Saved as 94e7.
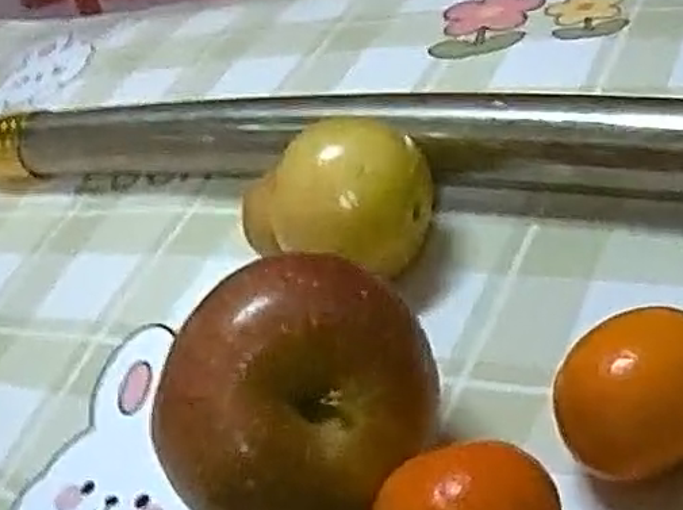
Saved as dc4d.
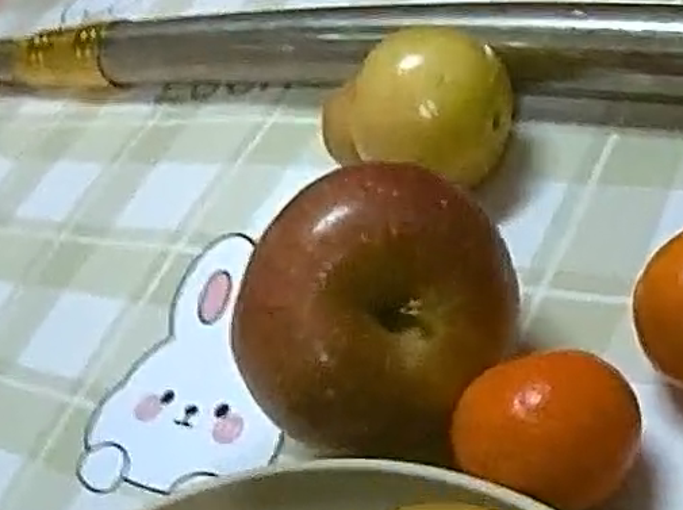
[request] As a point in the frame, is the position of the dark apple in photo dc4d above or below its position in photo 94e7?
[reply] Above.
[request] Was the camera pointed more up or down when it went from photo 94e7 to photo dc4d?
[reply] Down.
